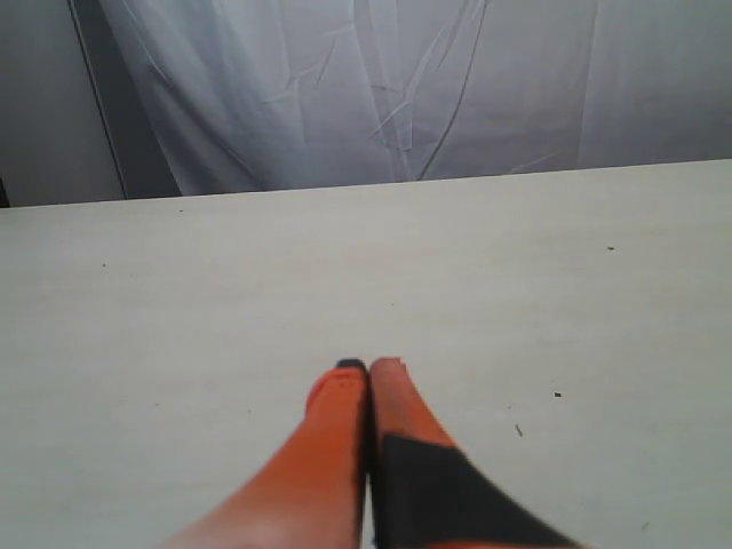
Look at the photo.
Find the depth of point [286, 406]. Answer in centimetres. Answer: Roughly 38.1 cm.
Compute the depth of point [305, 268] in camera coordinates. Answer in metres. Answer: Maybe 0.541 m.
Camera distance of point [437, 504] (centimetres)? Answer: About 6.8 cm.
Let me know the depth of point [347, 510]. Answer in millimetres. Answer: 67 mm, roughly.
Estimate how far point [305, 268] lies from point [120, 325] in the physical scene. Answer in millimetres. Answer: Around 168 mm.
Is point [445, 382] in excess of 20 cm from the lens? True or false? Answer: true
